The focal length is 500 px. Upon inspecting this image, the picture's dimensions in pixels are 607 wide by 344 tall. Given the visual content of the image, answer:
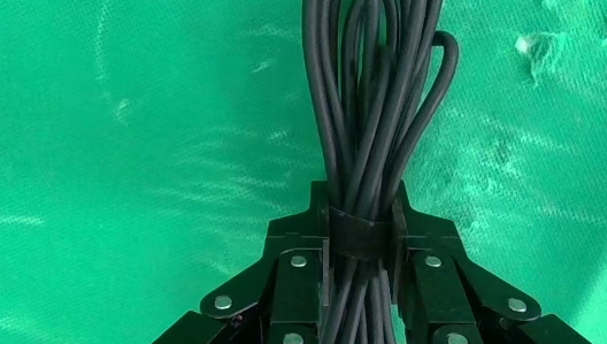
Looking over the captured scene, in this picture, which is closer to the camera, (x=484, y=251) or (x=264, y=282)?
(x=264, y=282)

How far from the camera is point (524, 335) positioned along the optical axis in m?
0.10

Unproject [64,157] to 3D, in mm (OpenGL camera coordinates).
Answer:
(-80, 5, -172)

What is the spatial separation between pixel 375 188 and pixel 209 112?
0.06 meters

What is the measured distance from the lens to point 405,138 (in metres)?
0.14

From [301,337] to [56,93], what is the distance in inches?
4.83

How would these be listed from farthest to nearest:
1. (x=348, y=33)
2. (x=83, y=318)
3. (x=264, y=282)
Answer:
(x=83, y=318) > (x=348, y=33) > (x=264, y=282)

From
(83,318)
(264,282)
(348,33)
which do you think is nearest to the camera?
(264,282)

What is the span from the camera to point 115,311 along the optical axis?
0.18m

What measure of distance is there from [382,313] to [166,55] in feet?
0.35

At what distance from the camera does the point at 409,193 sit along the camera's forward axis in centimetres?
16.9

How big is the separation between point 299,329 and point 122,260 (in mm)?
104

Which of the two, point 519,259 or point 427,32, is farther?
point 519,259

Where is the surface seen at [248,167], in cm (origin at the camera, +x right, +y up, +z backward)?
(-1.8, 0.1, -16.9)

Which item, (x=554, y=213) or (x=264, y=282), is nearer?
(x=264, y=282)

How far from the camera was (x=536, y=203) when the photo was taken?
0.549 feet

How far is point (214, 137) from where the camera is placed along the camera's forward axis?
0.17m

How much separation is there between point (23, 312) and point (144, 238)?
0.180ft

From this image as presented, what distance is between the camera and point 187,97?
0.544ft

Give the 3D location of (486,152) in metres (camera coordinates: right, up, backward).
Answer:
(0.062, 0.006, -0.165)

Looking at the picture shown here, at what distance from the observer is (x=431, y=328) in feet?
0.32

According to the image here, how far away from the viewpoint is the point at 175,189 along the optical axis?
0.17 metres

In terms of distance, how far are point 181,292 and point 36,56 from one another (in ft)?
0.30
